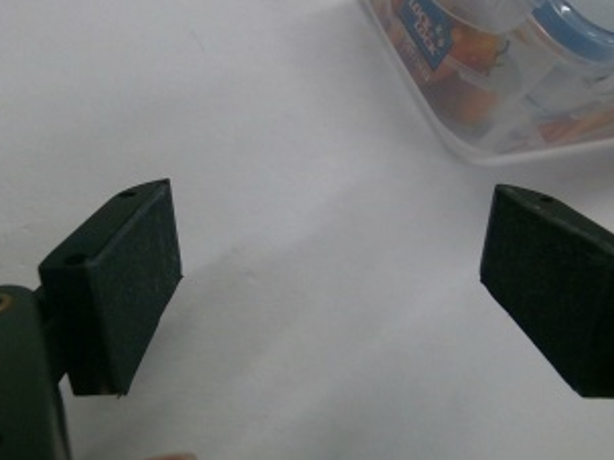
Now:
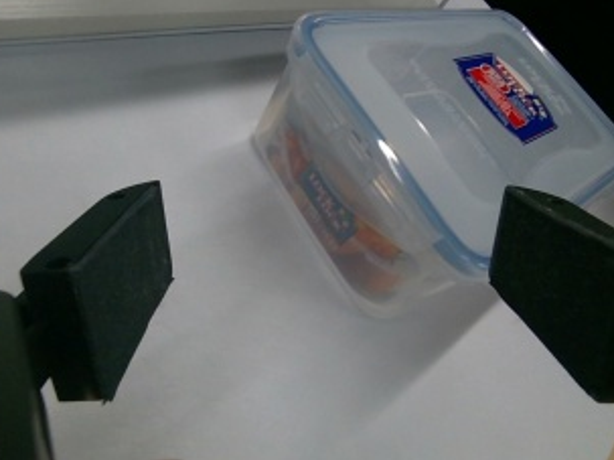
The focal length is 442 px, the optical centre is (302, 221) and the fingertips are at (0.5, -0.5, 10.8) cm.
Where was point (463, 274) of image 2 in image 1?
[589, 59]
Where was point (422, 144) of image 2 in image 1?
out of view
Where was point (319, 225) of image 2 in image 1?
[413, 58]
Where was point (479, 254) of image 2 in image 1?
[608, 29]
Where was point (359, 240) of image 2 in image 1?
[454, 56]
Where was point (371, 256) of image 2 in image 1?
[465, 72]
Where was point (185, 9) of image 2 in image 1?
out of view
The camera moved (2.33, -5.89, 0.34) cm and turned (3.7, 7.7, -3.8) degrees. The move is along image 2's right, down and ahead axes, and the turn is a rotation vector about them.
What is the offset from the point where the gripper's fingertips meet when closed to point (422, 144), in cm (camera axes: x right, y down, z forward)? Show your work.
In image 1: out of view, so can't triangulate
Estimated depth ≈ 16.3 cm
Right of the camera = (x − centre x) × depth / focal length = (422 − 302) × 16.3 / 442 = 4.4 cm
Down from the camera = (y − centre y) × depth / focal length = (144 − 221) × 16.3 / 442 = -2.8 cm
From the fingertips = (right, down, depth) − fingertips = (4.4, -2.8, 16.3) − (0.5, -0.5, 10.8) = (3.9, -2.3, 5.5) cm
Would closing now pinch that exact spot? no
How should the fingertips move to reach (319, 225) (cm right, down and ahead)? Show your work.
In image 1: (413, 58)
Lens distortion: small
Without the rotation = (413, 58) rotated by (-3.7, -7.7, 3.8) degrees = (359, 99)
Shift in y = 99 − 225 = -126 px
Pixels from centre = 99 − 221 = -122 px
Depth = (focal length × move down − pixels from centre × move ahead) / shift = (442 × (-5.89) − (-122) × 0.34) / (-126) = (-2603.38 − (-41.48)) / (-126) = -2561.9 / (-126) = 20.3 cm
Right of the camera = (x − centre x) × depth / focal length = (319 − 302) × 20.3 / 442 = 0.8 cm
Down from the camera = (y − centre y) × depth / focal length = (225 − 221) × 20.3 / 442 = 0.2 cm
From the fingertips = (right, down, depth) − fingertips = (0.8, 0.2, 20.3) − (0.5, -0.5, 10.8) = (0.3, 0.7, 9.5) cm
Would closing now pinch that exact spot? no
